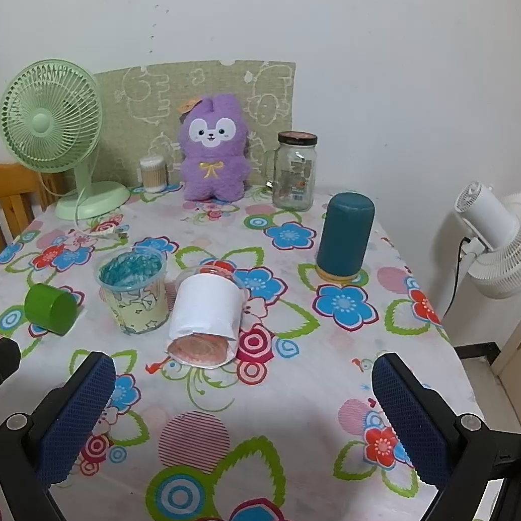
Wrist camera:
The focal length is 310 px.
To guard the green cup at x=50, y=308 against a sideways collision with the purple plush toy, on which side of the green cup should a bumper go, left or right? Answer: right
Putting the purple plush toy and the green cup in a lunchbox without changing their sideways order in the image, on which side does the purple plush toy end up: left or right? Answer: right
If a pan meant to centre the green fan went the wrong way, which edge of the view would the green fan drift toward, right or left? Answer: left
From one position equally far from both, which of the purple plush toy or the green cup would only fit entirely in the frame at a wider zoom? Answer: the purple plush toy
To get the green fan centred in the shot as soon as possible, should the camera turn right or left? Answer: left
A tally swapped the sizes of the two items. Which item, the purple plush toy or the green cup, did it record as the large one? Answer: the green cup
